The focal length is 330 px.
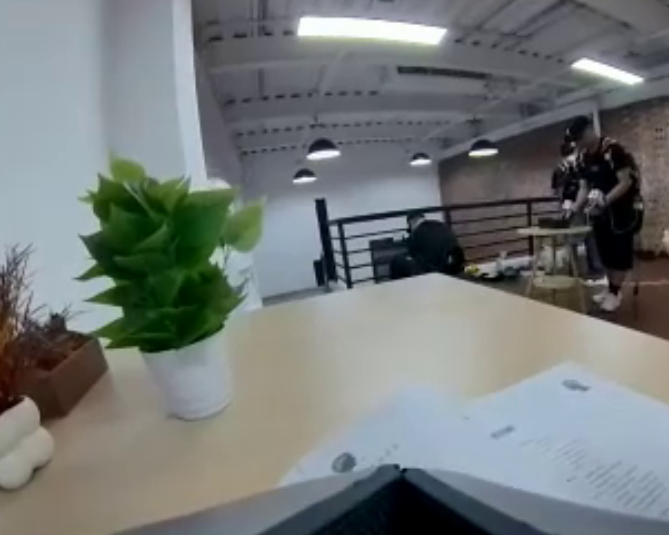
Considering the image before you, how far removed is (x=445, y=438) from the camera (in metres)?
0.246

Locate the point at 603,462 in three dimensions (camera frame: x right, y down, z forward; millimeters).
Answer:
(190, 139, 167)

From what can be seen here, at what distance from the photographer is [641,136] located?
136.41 inches

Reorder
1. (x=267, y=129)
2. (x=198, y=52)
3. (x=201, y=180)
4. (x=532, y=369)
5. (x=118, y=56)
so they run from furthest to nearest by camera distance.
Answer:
(x=267, y=129) > (x=198, y=52) > (x=201, y=180) > (x=118, y=56) > (x=532, y=369)

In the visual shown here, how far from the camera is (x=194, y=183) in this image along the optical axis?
1448 millimetres

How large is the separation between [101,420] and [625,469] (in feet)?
1.946

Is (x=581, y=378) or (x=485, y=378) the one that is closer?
(x=581, y=378)

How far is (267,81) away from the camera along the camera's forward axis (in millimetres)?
4333

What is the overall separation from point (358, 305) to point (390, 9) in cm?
340.4

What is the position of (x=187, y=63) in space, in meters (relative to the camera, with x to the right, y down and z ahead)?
(-0.748, -1.017, 1.520)

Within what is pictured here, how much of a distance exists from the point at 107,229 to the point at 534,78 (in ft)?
17.064

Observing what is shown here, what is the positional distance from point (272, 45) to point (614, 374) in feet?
13.039

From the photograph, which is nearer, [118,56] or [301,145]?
[118,56]

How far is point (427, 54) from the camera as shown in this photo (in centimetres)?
349.1

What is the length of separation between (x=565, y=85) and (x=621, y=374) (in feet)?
18.404

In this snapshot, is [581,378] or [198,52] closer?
[581,378]

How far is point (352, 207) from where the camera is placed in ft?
18.800

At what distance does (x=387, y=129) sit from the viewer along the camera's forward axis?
18.233ft

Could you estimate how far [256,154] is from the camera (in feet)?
17.940

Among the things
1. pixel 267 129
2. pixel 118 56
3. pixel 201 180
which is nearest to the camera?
pixel 118 56

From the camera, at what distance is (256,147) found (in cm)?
544.5

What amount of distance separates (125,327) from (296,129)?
569.1 cm

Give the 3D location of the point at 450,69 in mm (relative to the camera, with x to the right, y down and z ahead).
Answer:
(1428, -2645, 3927)
